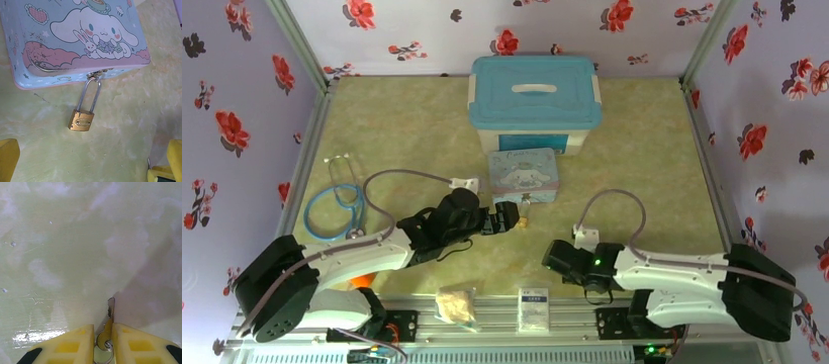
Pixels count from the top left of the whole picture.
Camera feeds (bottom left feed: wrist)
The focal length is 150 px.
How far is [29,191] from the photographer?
3.89 inches

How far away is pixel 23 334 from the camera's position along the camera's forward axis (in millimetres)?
102

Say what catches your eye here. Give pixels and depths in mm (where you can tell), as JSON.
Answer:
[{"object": "key", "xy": [110, 318], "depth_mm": 95}, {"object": "small ring", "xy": [105, 351]}]

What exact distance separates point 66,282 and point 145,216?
66 mm

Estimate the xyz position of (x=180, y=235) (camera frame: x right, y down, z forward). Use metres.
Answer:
(0.056, -0.023, 0.088)

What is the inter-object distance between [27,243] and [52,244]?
17mm

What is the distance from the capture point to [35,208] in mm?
99

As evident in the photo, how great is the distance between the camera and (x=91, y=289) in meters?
0.10

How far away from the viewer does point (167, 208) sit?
0.09 meters

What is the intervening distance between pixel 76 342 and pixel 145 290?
0.05 metres

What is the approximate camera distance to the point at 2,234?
10.2cm

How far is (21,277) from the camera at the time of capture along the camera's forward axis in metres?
0.10

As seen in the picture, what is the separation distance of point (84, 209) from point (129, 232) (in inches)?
1.27

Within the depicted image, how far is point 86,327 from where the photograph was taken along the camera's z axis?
0.09m

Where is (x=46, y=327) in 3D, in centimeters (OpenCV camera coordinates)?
(-3.0, 3.7, 10.0)
